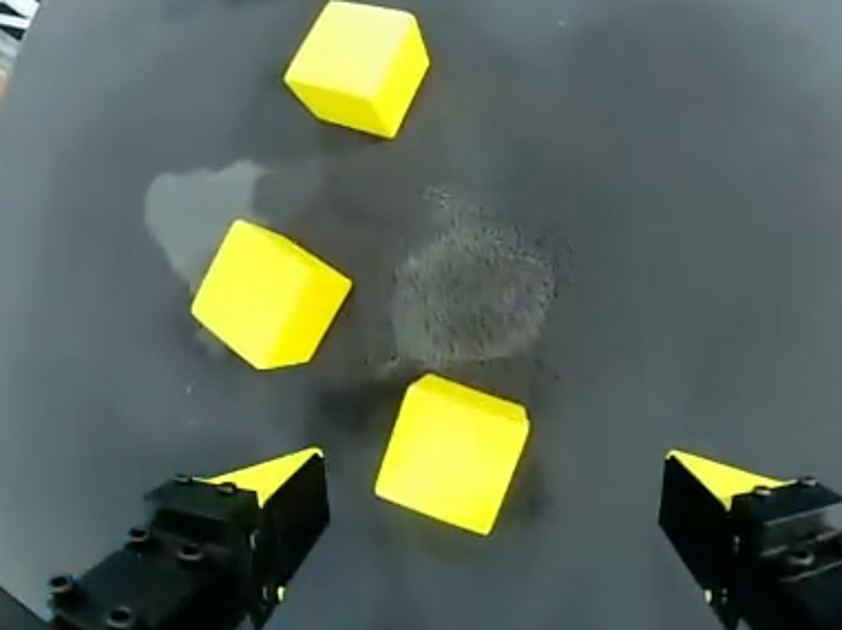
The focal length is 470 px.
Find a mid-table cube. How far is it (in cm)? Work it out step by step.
Position in the image: (451, 456)
Edge pixels: (392, 432), (513, 475)
Span in pixels = √((513 − 392)² + (475 − 432)²) = 128 px
Real span ≈ 3.1 cm
Distance = focal length × real span ÷ span in pixels = 470 × 3.1 ÷ 128 = 11.4 cm
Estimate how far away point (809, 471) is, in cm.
12.9
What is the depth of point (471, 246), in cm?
13.9
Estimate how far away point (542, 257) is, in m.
0.138
